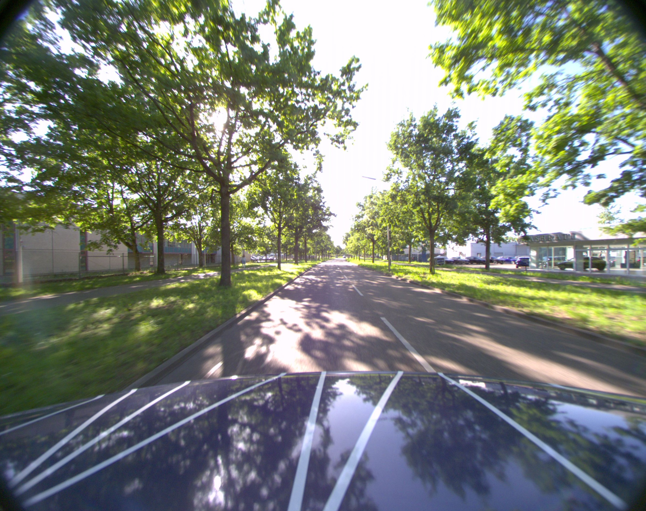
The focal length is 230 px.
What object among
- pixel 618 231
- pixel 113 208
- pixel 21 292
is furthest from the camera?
pixel 113 208

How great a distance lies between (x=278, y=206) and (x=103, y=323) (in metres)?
17.9

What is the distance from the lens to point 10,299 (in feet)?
26.4

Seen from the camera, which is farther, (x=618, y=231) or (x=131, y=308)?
(x=618, y=231)

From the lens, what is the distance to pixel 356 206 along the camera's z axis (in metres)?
40.3

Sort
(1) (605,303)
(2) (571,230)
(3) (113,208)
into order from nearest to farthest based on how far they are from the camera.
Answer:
(1) (605,303)
(3) (113,208)
(2) (571,230)

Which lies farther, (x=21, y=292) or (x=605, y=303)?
(x=21, y=292)

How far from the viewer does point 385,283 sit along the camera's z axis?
14.1 metres

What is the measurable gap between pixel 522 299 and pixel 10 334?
13.7 meters

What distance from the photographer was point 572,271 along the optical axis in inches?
1003

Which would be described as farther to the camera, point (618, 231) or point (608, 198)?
point (618, 231)

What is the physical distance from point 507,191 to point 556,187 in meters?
1.57

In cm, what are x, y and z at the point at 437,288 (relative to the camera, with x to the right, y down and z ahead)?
(526, 139, 1056)

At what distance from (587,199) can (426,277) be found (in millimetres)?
7703

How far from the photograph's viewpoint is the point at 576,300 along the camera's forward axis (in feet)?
23.6

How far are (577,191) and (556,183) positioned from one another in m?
0.67

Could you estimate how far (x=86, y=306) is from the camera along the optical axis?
7.00 m

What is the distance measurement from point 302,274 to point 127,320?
14768 millimetres

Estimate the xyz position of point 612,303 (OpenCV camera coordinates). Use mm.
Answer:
(8755, 1367, 6884)

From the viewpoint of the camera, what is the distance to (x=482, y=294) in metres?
8.73

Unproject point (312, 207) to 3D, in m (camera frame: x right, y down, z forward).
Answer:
(-1.23, -5.41, 24.15)

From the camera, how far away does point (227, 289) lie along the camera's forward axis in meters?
10.4

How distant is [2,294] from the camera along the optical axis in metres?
8.82
